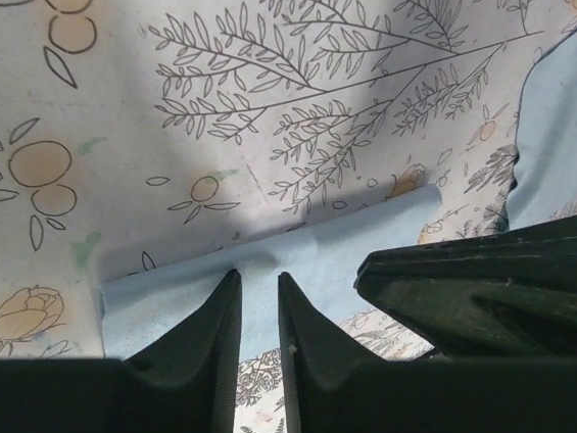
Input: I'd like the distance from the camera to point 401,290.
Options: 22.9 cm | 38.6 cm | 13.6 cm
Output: 13.6 cm
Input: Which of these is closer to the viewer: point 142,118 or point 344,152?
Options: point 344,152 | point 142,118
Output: point 142,118
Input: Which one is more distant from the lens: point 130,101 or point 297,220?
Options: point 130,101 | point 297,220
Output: point 297,220
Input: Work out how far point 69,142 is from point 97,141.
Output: 0.6 cm
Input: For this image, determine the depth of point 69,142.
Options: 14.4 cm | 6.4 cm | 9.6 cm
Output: 9.6 cm
